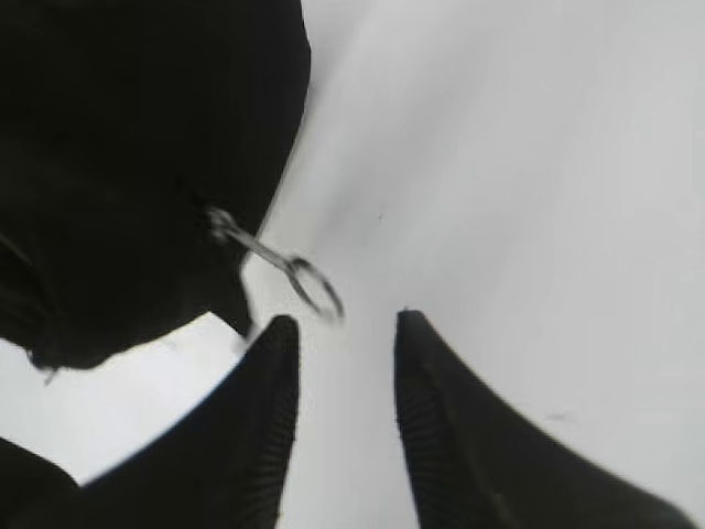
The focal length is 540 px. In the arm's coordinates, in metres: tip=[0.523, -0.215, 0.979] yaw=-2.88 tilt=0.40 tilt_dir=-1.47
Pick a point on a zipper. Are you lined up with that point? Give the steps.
Zipper: at (275, 262)
Spot straight below the gripper: (320, 276)
Gap right in the image ~ -0.026 m
Gap up in the image ~ 0.009 m
Image right, in the arm's axes = (cos(yaw), sin(yaw)) = (cos(-2.88), sin(-2.88)) = (-0.966, -0.259)
Image up, in the arm's axes = (-sin(yaw), cos(yaw)) = (0.259, -0.966)
Move = gap right * image right + gap up * image up = -0.026 * (-0.966, -0.259) + 0.009 * (0.259, -0.966) = (0.027, -0.002) m
Target = tip + move = (0.523, -0.215) + (0.027, -0.002) = (0.550, -0.217) m
Distance to move = sqrt(0.027**2 + (-0.002)**2) = 0.027 m
Lined up (within 0.02 m)? 0.027 >= 0.02, so no
